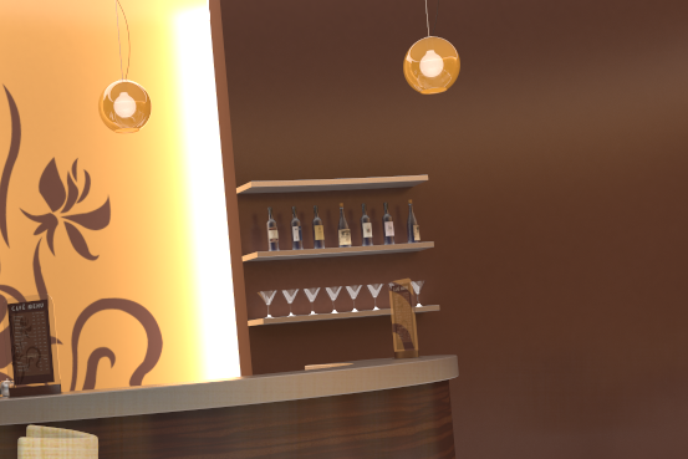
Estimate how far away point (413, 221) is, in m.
7.39
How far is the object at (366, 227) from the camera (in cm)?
734.6
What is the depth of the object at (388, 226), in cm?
739.0
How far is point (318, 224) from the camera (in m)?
7.20
